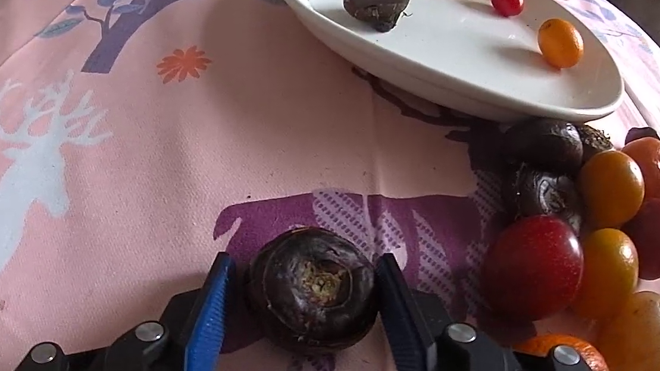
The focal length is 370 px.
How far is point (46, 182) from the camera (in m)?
0.144
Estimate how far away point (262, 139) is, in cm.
16.7
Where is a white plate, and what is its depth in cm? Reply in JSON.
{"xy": [472, 60], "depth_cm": 21.0}
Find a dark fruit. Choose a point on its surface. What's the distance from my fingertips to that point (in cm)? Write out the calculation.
Where the fingertips would meet: at (303, 268), depth ≈ 13.1 cm
Dark fruit: at (310, 296), depth ≈ 10.2 cm
Forward = object depth - fingertip depth = 10.2 - 13.1 = -2.9 cm
Right of the fingertips ≈ 0.2 cm
Down from the fingertips ≈ 0.1 cm
Distance = √(forward² + right² + down²) = √((-2.9)² + 0.2² + 0.1²) = 2.9 cm
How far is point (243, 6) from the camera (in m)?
0.244
